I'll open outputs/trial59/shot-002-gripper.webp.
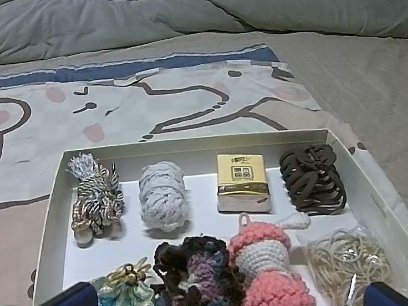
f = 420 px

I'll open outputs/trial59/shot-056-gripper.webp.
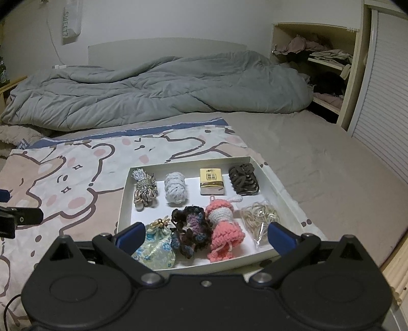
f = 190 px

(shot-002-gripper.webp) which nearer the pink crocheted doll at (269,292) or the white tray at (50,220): pink crocheted doll
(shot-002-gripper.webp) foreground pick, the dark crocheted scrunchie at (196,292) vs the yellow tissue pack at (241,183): dark crocheted scrunchie
